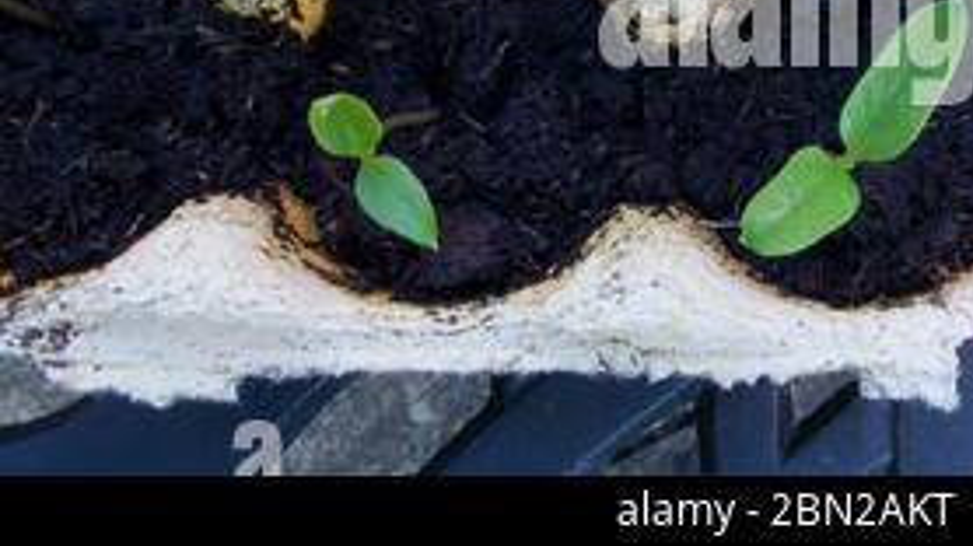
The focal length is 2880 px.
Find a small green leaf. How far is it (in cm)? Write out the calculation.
Position in the image: (904, 82)
Edges: (855, 159), (960, 1)
Apparent size = sqrt((960 - 855)^2 + (159 - 1)^2) = 190 px
Actual size: about 1.8 cm
Depth = focal length * actual size / apparent size = 2880 * 1.8 / 190 = 27.3 cm
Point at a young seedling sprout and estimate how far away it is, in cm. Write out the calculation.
Position in the image: (862, 134)
Edges: (761, 253), (967, 8)
Apparent size = sqrt((967 - 761)^2 + (253 - 8)^2) = 320 px
Actual size: about 3.1 cm
Depth = focal length * actual size / apparent size = 2880 * 3.1 / 320 = 27.9 cm
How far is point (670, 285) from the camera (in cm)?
28.7
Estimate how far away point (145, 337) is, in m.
0.294
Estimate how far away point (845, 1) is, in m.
0.299
